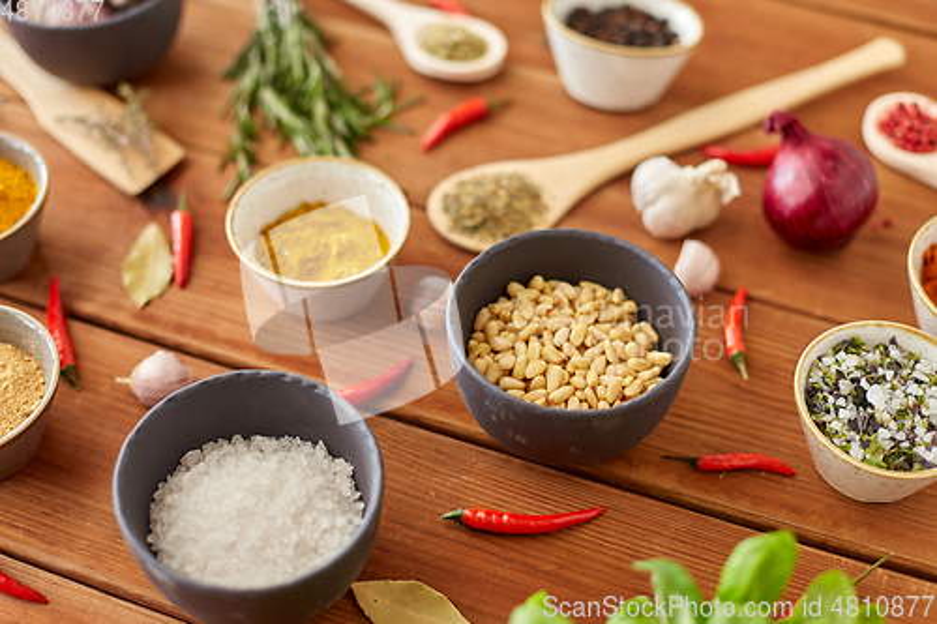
Before I go further, how long is the dried chili pepper at [520, 520]? About 68 mm
Find the true width of the white ceramic cup at [312, 190]. About 89 mm
Can you estimate how wide the bowl of yellow powder at [315, 240] actually is? About 96 mm
At what distance from the camera does the bowl of yellow powder at [315, 240] appear? About 543 mm
Let's figure out how wide the dark ceramic bowl at [574, 268] is. About 107 mm
For a 200 mm opening, is the bowl of pine nuts at [568, 343] narrow enough? Answer yes or no. Yes
